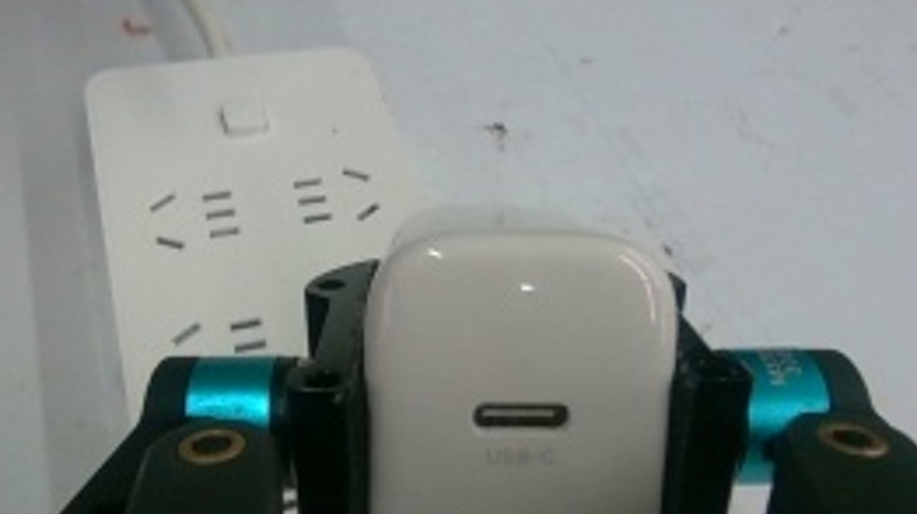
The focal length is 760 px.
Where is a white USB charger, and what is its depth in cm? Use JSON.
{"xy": [512, 456], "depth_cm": 8.7}
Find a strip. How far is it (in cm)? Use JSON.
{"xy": [211, 176], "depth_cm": 21.2}
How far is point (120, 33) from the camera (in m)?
0.275
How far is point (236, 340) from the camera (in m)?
0.188
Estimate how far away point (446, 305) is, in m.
0.084
